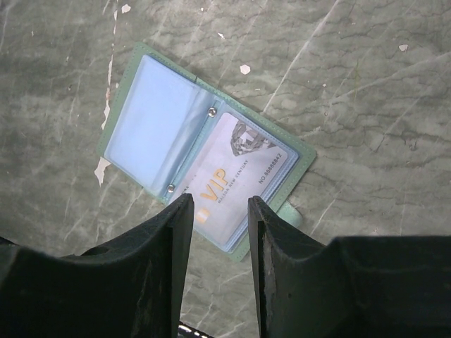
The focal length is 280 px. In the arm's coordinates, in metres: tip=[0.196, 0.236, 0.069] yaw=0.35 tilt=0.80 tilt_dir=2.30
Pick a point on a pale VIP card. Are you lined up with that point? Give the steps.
Pale VIP card: at (237, 163)
Spot straight below the gripper: (252, 180)
Gap right in the image ≈ -0.011 m
Gap up in the image ≈ 0.011 m
Image right, in the arm's axes = (cos(yaw), sin(yaw)) = (cos(0.35), sin(0.35)) = (0.939, 0.343)
Image up, in the arm's axes = (-sin(yaw), cos(yaw)) = (-0.343, 0.939)
Move = gap right * image right + gap up * image up = -0.011 * (0.939, 0.343) + 0.011 * (-0.343, 0.939) = (-0.014, 0.007) m
Target = tip + move = (0.196, 0.236) + (-0.014, 0.007) = (0.182, 0.243) m
Length of the move = sqrt((-0.014)^2 + 0.007^2) = 0.016 m
Lined up (within 0.02 m)? 0.016 < 0.02, so yes
